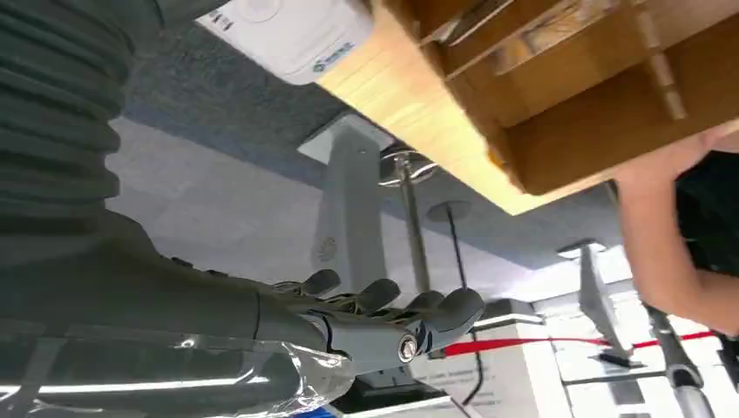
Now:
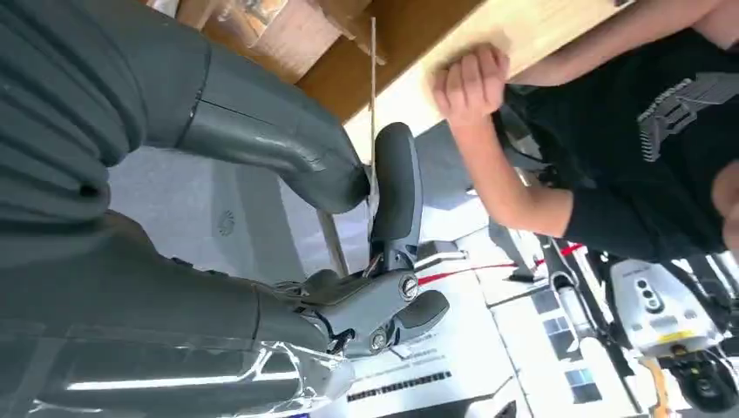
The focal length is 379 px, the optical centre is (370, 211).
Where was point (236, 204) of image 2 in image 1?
[340, 230]
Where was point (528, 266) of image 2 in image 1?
[623, 347]
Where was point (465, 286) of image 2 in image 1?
[540, 356]
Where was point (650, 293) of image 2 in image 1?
out of view
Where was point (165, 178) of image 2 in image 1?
[271, 195]
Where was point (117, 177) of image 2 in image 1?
[231, 188]
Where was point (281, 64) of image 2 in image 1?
[524, 97]
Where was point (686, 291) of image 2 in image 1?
out of view
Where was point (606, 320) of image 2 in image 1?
out of view
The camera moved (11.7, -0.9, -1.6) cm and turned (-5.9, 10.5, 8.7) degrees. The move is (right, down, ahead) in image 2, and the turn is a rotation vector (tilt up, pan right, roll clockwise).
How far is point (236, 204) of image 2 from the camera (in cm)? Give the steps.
In image 1: (340, 230)
Lens distortion: small
Corrected for the turn = (340, 230) rotated by (5.9, -10.5, -8.7) degrees = (269, 201)
Disparity in x = 269 - 236 = 33 px
Pixels from centre = 269 - 370 = -101 px
Depth = (focal length · move right - pixels from centre · move ahead) / disparity = (379 · 11.7 - (-101) · (-1.6)) / 33 = (4434.3 - 161.6) / 33 = 4272.7 / 33 = 129.5 cm
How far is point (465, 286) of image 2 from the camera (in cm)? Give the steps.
In image 1: (540, 356)
Lens distortion: small
Corrected for the turn = (540, 356) rotated by (5.9, -10.5, -8.7) degrees = (474, 286)
Disparity in x = 474 - 465 = 9 px, too small to triangulate
Estimated depth ≈ 497.7 cm
